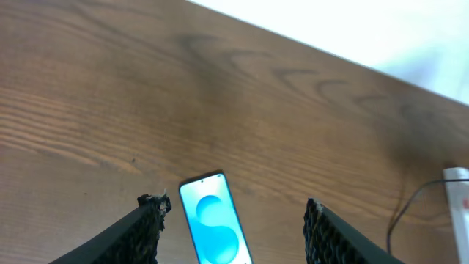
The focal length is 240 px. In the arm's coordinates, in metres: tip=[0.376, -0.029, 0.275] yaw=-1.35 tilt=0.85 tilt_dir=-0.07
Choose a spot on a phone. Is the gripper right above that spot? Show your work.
Phone: pixel (220, 245)
Spot straight below the gripper: (174, 216)
Gap right in the picture ≈ 0.070 m
Gap up in the picture ≈ -0.040 m
Picture right, in the arm's axes = (cos(yaw), sin(yaw)) = (cos(-1.35), sin(-1.35)) = (0.219, -0.976)
Picture up, in the arm's axes = (-sin(yaw), cos(yaw)) = (0.976, 0.219)
Move = gap right × picture right + gap up × picture up = 0.070 × (0.219, -0.976) + (-0.040) × (0.976, 0.219) = (-0.024, -0.077) m
New position = tip + move = (0.376, -0.029) + (-0.024, -0.077) = (0.352, -0.106) m
Length of the move = √((-0.024)² + (-0.077)²) = 0.081 m
Lined up (within 0.02 m)? 0.081 ≥ 0.02, so no
